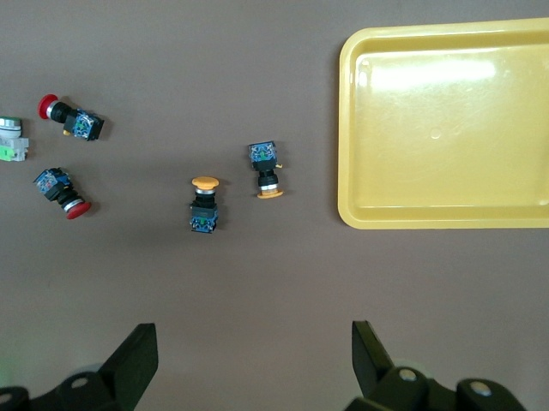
Distance of the spot at pixel (262, 134) from the lens? A rough figure will do. 480 mm
Which is closer to the camera if you compare the spot at pixel (92, 355) and the spot at pixel (187, 98)? The spot at pixel (187, 98)
Does the spot at pixel (56, 13) lie farther from the camera than the spot at pixel (39, 382)? Return a boolean. False
Camera distance of the spot at pixel (52, 106)? A rough figure will do. 465 mm
What is the true 3D distance from the spot at pixel (262, 134) to the spot at pixel (92, 355)? A rough figure will do. 517 mm
how far is the spot at pixel (52, 106) from the spot at pixel (39, 382) in real life
A rough figure will do. 532 mm
Compute the depth of the spot at pixel (237, 178) in camera coordinates. A rough figure will do. 501 mm
Using depth, how far is the spot at pixel (187, 98) from the spot at pixel (237, 178)? A rough figure will do. 135 mm
